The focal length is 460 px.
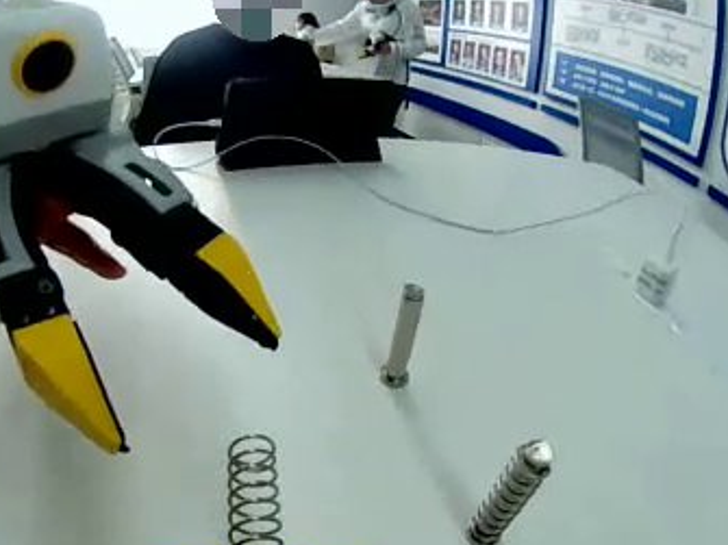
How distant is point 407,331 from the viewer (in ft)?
0.763

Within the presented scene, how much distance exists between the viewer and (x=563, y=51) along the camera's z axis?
2356 millimetres

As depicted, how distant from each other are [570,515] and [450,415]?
8.5cm

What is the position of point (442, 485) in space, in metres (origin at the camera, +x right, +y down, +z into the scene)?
(0.040, 0.096, 0.194)

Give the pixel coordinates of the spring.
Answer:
[253,509]

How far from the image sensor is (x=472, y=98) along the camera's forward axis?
330.4 centimetres

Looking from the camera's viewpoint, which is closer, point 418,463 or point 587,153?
point 418,463

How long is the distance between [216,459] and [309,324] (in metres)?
0.117

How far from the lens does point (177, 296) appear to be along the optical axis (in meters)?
0.295

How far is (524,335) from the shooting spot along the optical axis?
314 mm

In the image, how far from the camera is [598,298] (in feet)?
1.269

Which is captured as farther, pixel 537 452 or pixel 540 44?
pixel 540 44

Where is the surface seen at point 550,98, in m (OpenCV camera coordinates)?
(1.207, -1.096, 2.566)

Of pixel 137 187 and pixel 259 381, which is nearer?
pixel 137 187

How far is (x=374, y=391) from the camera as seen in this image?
0.242 metres

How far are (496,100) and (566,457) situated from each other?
10.689 ft

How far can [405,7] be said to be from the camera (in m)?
2.197

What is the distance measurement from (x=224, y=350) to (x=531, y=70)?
3.032 m
